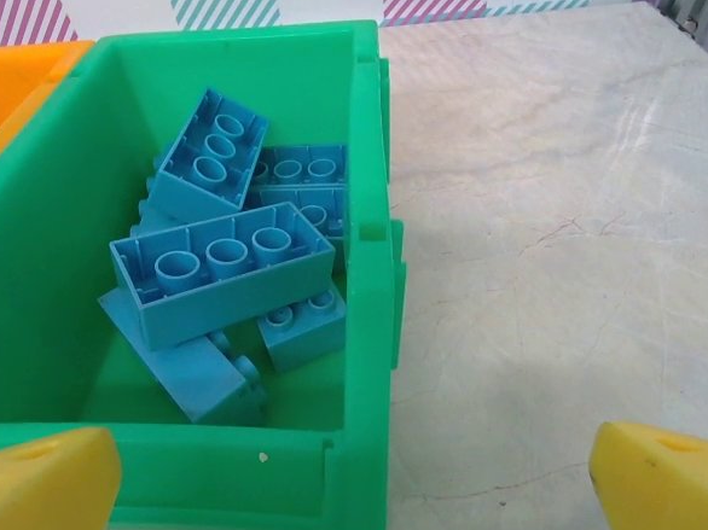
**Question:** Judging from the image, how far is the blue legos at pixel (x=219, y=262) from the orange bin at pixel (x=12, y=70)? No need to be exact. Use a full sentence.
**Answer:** Taking depth into account, the blue legos at pixel (x=219, y=262) and the orange bin at pixel (x=12, y=70) are 6 in apart.

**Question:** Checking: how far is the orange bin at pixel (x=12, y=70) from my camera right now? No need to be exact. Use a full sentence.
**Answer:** By my estimate, the orange bin at pixel (x=12, y=70) is 8 in from the camera.

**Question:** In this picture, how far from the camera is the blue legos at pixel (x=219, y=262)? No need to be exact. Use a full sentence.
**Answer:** The blue legos at pixel (x=219, y=262) sits 6 in from the camera.

